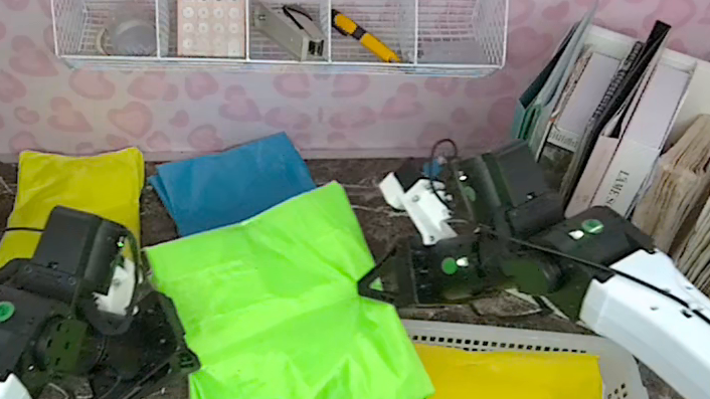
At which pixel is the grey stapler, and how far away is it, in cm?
(301, 36), 90.8 cm
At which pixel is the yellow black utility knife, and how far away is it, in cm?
(344, 22), 101.1 cm
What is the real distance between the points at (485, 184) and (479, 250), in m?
0.064
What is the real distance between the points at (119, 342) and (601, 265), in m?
0.379
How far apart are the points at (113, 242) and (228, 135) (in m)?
0.664
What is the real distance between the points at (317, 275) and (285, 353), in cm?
9.1
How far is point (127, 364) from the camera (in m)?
0.631
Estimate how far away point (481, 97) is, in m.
1.189
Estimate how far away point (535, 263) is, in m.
0.574
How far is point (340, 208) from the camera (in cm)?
81.7
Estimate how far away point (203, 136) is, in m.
1.249
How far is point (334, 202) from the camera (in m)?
0.819
